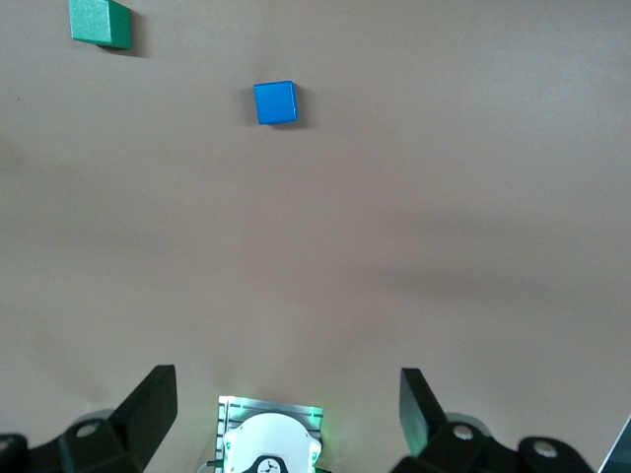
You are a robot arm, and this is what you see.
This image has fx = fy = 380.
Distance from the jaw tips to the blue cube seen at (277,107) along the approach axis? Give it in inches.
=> 13.8in
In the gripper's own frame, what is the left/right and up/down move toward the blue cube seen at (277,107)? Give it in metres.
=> left 0.038m, up 0.188m
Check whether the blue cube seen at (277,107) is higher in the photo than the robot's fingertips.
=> yes
